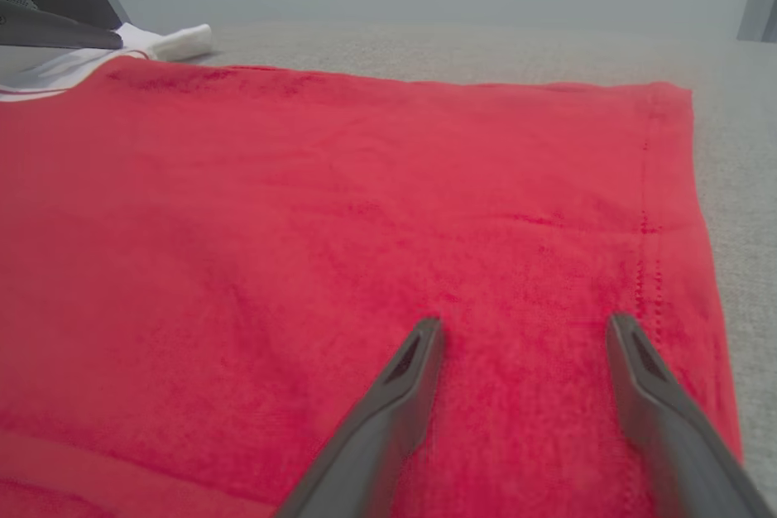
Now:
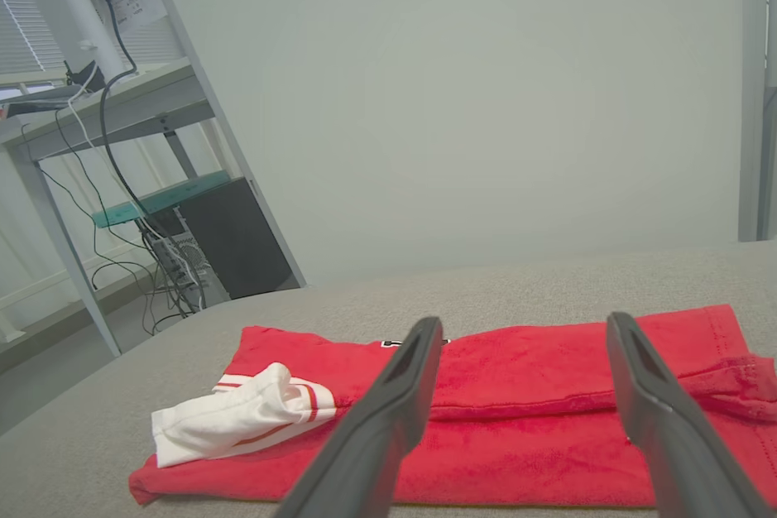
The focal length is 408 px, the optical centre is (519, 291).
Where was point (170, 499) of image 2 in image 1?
out of view
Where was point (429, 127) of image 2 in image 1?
out of view
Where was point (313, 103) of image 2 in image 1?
out of view
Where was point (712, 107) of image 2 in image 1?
out of view
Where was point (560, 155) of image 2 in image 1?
out of view
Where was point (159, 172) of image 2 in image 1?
out of view
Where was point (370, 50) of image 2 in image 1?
out of view
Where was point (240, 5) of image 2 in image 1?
out of view
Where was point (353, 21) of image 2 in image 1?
out of view
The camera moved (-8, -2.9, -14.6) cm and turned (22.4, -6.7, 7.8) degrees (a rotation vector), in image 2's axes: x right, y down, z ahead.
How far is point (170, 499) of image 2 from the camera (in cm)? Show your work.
Same point in image 1: out of view, so can't triangulate
Depth by eye ≈ 27.7 cm
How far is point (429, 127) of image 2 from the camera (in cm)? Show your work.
Same point in image 1: out of view, so can't triangulate
Depth by eye ≈ 74.2 cm
